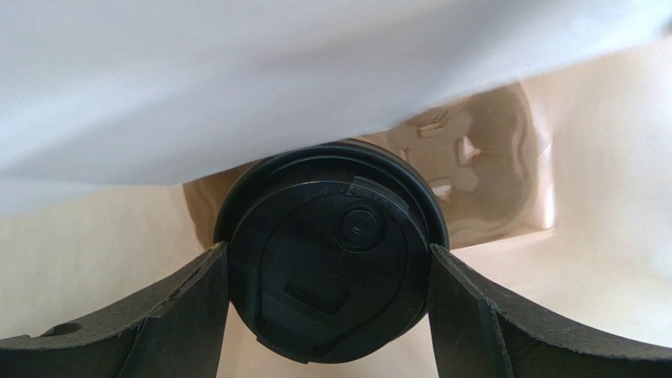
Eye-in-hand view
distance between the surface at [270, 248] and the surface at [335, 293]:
2.8 centimeters
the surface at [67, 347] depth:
5.5 centimeters
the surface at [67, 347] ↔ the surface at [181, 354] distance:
4.3 centimeters
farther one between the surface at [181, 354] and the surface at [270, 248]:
The surface at [270, 248]
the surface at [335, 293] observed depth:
14.3 centimeters
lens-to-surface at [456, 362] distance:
10.9 centimeters
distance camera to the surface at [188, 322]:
9.9 centimeters
